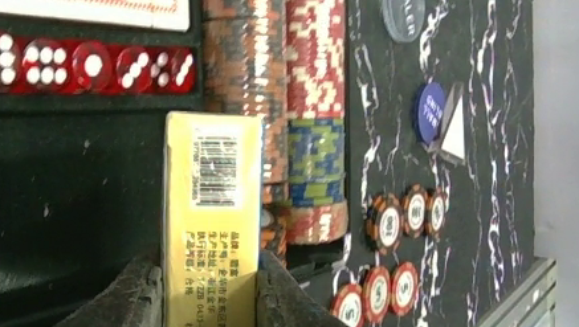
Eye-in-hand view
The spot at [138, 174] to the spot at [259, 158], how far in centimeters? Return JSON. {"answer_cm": 12.8}
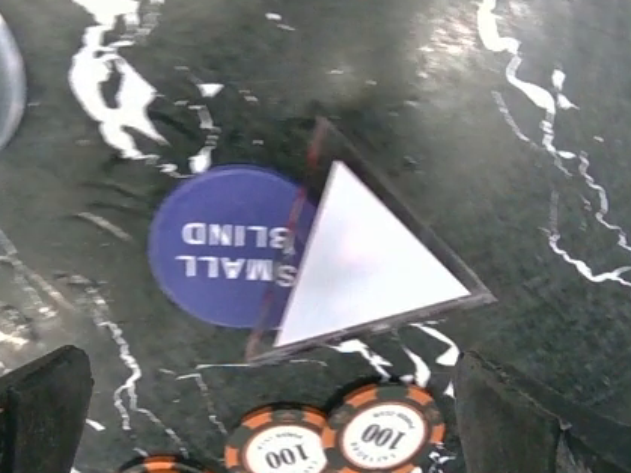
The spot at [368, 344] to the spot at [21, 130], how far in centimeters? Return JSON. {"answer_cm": 11.1}
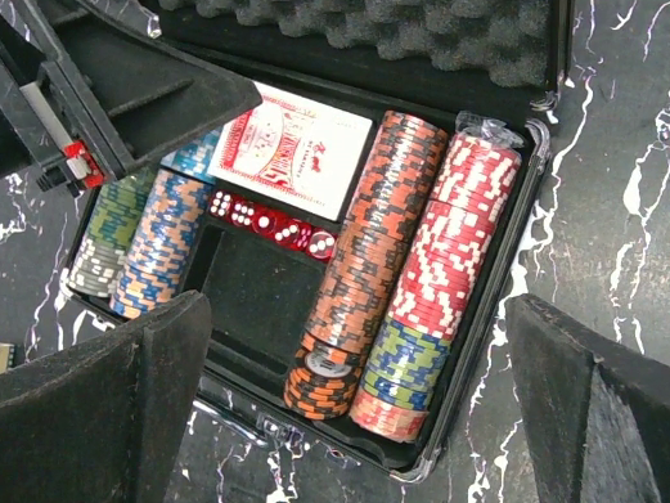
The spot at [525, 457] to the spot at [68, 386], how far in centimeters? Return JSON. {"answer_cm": 27.5}
